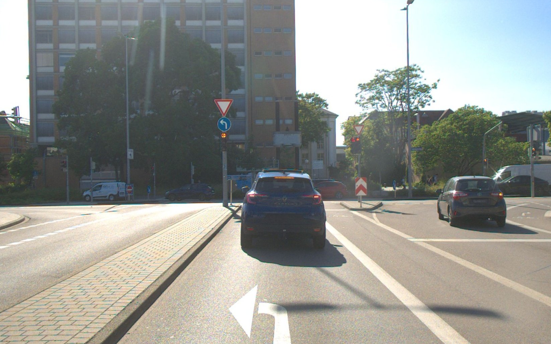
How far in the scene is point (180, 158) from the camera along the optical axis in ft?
200

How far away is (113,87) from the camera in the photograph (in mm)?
59801

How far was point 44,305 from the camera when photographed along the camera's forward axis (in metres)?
5.97

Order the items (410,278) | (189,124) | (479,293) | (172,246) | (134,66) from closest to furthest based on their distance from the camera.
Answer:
(479,293) < (410,278) < (172,246) < (134,66) < (189,124)

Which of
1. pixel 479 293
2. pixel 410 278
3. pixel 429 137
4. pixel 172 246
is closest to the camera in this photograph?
pixel 479 293

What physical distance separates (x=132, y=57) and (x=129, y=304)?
69.1 meters

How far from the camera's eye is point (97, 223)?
18110 mm

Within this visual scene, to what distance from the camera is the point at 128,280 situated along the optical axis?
727 centimetres

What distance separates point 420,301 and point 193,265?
3.95 metres

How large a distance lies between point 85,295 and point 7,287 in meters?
1.92

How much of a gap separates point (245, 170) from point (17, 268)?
53411 mm

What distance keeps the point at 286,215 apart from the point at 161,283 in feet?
13.4

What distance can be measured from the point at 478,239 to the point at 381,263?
4787mm

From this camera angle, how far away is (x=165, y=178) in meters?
62.2

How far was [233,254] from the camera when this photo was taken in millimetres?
10390

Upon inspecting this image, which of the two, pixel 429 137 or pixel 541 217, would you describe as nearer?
pixel 541 217

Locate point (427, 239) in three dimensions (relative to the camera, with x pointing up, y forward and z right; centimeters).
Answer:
(-157, 1319, 371)

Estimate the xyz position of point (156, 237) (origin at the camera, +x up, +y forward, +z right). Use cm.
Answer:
(-140, 1217, -266)

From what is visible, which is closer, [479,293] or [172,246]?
[479,293]

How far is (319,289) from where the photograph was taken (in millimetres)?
7253

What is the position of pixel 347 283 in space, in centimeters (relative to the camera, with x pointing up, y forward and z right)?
(-153, 778, 103)

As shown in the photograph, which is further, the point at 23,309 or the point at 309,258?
the point at 309,258

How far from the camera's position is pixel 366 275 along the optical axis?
836cm
